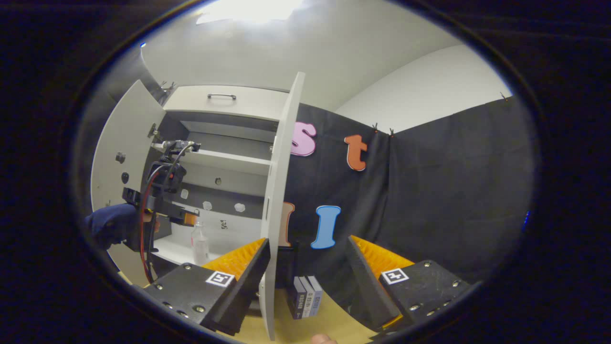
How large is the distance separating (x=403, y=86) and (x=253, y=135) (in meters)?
1.60

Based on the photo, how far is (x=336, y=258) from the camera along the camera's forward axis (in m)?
0.80

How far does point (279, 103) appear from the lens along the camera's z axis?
49.0 centimetres

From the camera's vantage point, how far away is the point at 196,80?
147.0 centimetres

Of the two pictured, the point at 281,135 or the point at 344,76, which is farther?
the point at 344,76

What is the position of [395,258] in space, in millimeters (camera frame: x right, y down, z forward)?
(68, 72, 86)

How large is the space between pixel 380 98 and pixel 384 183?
3.982ft

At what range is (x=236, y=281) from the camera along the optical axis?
65 millimetres

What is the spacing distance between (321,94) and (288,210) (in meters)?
2.11

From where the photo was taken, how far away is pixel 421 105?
890 millimetres

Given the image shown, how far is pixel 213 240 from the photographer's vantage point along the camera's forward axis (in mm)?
557

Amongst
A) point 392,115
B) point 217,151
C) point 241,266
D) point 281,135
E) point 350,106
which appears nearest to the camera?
point 241,266

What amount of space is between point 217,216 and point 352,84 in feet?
7.56

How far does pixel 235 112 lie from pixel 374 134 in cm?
94.5

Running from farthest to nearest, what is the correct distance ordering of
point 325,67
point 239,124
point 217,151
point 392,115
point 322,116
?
point 325,67
point 392,115
point 322,116
point 217,151
point 239,124

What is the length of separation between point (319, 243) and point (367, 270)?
811 mm

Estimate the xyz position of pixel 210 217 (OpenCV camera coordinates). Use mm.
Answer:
(-439, 218, 574)

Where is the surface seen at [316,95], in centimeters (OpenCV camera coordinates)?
(15.2, -142.5, 211.3)

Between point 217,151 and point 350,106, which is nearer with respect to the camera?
point 217,151

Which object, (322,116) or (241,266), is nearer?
(241,266)

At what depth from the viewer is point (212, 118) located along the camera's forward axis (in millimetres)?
443

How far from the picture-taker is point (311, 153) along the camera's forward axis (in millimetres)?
860

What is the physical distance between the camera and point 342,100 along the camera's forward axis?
2.15 m
